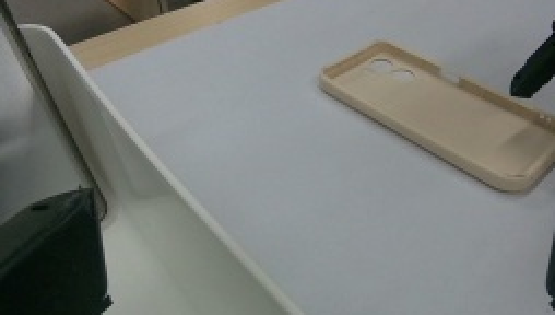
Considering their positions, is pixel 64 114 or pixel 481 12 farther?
pixel 481 12

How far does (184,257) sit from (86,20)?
2042mm

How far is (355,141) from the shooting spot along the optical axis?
0.318m

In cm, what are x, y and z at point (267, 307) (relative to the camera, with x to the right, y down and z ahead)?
(-0.3, 4.2, 13.1)

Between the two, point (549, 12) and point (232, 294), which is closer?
point (232, 294)

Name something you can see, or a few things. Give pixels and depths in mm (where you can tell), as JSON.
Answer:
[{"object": "beige phone case", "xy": [442, 110], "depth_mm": 340}, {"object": "white box", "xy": [186, 237]}]

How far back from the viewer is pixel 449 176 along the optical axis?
291 millimetres

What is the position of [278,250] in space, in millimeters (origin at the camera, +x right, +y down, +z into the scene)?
(1, 49, 251)

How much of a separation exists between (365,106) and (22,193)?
220mm

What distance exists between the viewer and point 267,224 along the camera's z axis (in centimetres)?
26.5

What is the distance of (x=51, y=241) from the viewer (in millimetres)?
76

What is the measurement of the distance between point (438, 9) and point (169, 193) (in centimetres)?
39.3

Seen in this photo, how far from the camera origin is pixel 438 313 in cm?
22.0

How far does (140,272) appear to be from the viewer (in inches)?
9.46

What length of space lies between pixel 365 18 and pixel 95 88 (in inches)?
12.54

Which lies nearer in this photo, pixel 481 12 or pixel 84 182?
pixel 84 182

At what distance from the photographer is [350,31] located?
43.5cm

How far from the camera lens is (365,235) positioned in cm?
25.7
